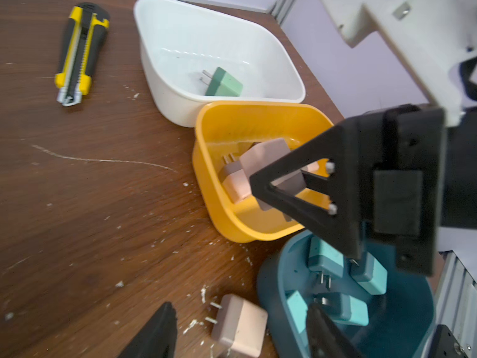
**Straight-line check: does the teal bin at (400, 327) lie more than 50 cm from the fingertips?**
No.

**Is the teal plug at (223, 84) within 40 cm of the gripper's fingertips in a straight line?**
Yes.

